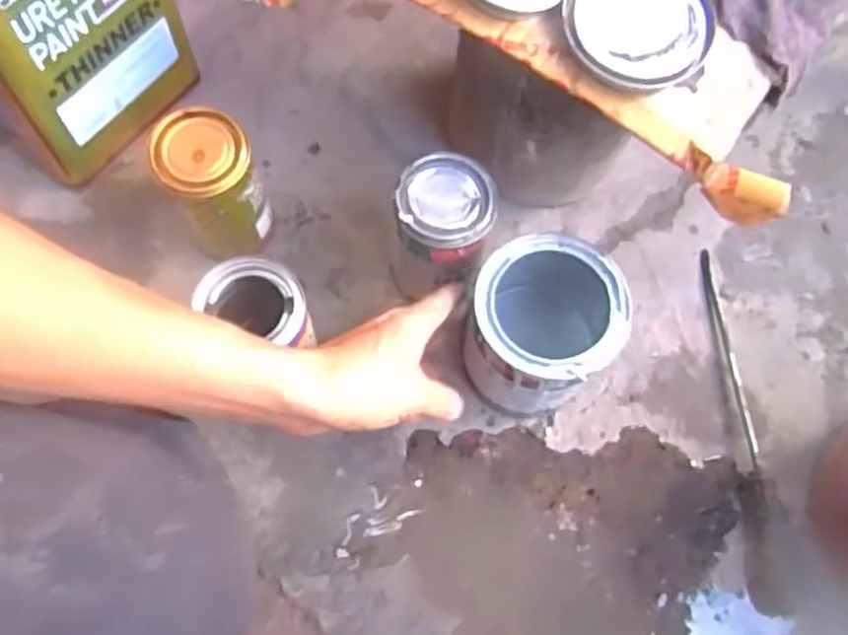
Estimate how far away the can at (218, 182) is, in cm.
61.2
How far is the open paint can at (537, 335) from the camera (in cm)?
56.6
